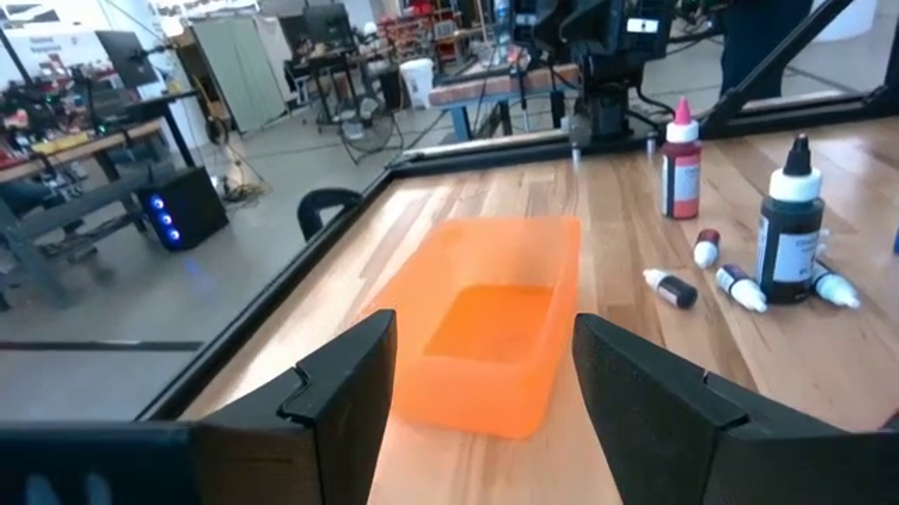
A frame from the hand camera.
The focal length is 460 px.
If the red bottle near (681, 149) and the black-tipped bottle near (791, 204) swapped places, would the red bottle near (681, 149) end up farther from the camera than it is now? Format: JSON
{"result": "no"}
Sorting the image centre and the black-tipped bottle near (791, 204) by x descending, which comes first, the object or the centre? Format: JSON
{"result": "the object"}
